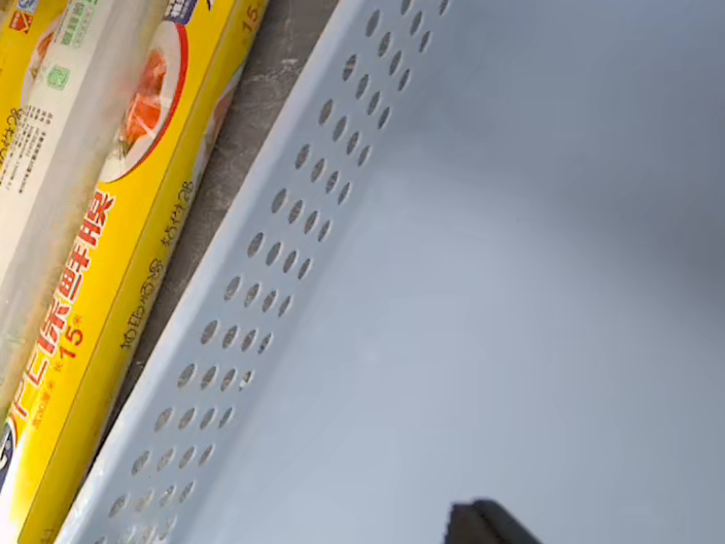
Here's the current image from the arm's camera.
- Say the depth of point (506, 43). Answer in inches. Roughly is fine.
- 11in.
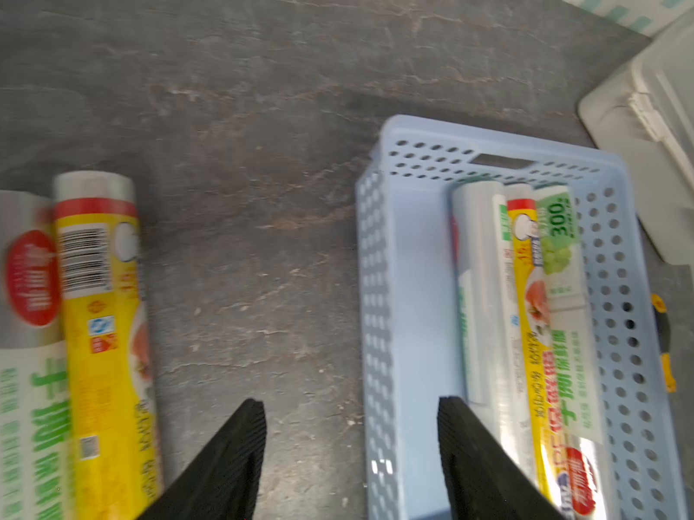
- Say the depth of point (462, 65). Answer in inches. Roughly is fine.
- 13in.
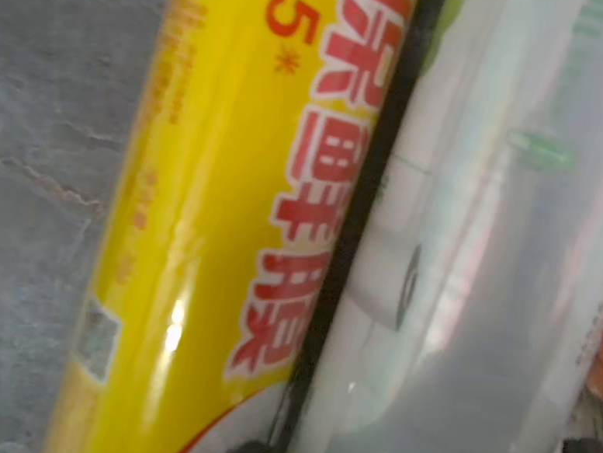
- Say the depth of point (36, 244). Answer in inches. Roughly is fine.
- 5in.
